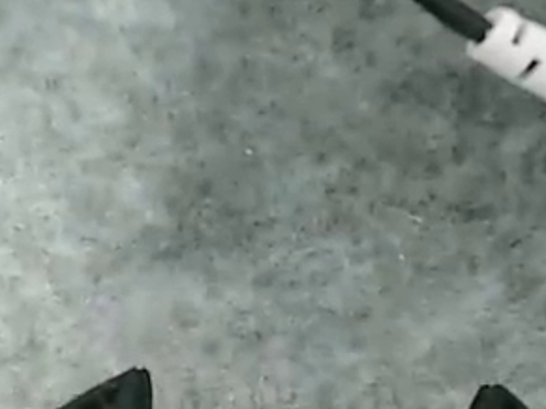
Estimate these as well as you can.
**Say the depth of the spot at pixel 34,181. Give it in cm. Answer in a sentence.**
The z-distance from the camera to the spot at pixel 34,181 is 14 cm.

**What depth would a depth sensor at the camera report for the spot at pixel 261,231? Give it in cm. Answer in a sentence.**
Measured from the camera, the spot at pixel 261,231 is 14 cm away.

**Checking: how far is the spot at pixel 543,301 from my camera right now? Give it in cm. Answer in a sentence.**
The distance from the camera to the spot at pixel 543,301 is 14 cm.

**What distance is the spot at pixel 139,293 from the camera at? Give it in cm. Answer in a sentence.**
The spot at pixel 139,293 lies at roughly 14 cm from the camera.

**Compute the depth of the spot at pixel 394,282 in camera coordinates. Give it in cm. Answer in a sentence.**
The distance between the lens and the spot at pixel 394,282 is 14 cm.

